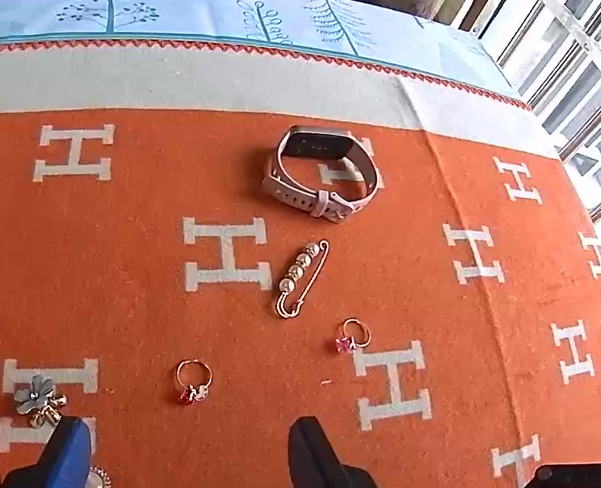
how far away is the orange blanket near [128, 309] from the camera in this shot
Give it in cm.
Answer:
~21.3 centimetres
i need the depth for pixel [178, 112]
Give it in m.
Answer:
~0.289 metres
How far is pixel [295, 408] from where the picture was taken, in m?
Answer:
~0.216 metres
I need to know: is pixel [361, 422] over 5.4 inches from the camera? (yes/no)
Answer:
Yes
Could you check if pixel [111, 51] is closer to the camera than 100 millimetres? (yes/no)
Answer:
No
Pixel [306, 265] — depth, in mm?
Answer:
~253 millimetres
